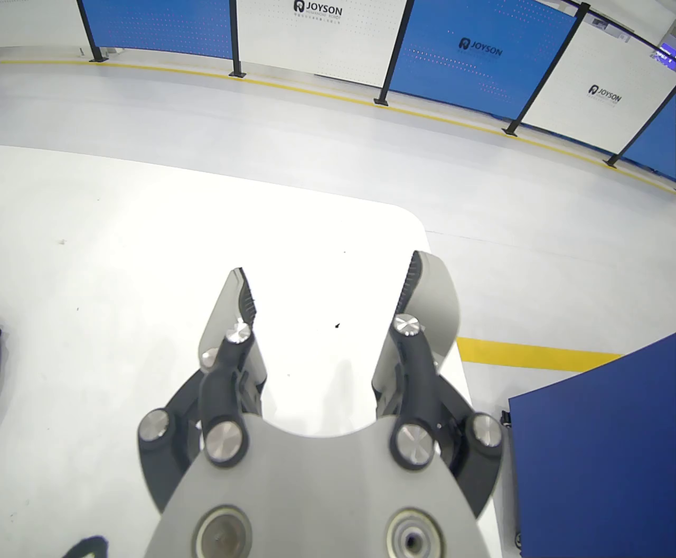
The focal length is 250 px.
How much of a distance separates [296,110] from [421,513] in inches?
99.55

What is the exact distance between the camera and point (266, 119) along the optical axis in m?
1.951

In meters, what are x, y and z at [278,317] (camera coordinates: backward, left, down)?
(-0.273, 0.050, 0.048)

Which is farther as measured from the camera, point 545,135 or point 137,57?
point 545,135

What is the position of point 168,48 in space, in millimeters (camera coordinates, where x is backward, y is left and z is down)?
(-2284, 1480, -2145)

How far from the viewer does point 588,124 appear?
8.023ft

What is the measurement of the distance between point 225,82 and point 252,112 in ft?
2.304

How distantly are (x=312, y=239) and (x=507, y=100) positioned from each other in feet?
10.588

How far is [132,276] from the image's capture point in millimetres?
278

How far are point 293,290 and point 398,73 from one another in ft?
9.430

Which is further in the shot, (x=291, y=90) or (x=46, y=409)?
(x=291, y=90)

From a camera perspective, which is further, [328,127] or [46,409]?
[328,127]

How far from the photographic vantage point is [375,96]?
2495 mm

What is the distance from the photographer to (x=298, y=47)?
7.328 ft

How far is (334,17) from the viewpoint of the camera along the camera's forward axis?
2.032 m

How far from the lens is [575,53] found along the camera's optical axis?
1.980 m

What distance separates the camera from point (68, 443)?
0.181m
